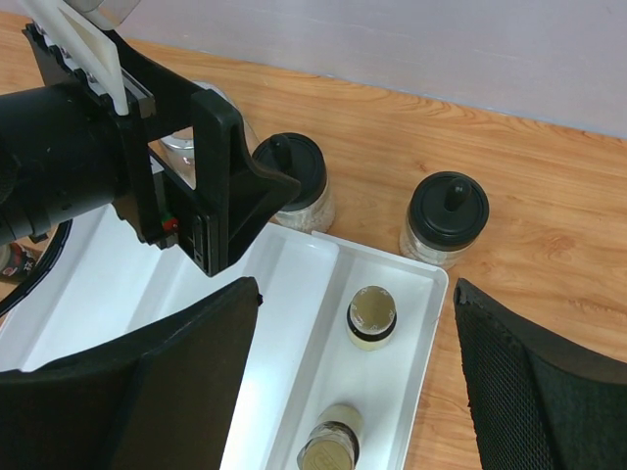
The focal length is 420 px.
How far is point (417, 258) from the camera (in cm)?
38.5
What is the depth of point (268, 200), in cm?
25.3
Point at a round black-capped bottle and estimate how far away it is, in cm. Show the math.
Pixel: (449, 211)
Opposite edges: (409, 207), (482, 230)
Apparent size = √((482 - 409)² + (230 - 207)²) = 77 px
Actual size ≈ 5.9 cm
Depth = focal length × actual size / apparent size = 420 × 5.9 / 77 = 32.2 cm
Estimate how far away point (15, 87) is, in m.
0.49
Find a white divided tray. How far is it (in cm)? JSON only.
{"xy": [117, 284], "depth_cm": 41.9}
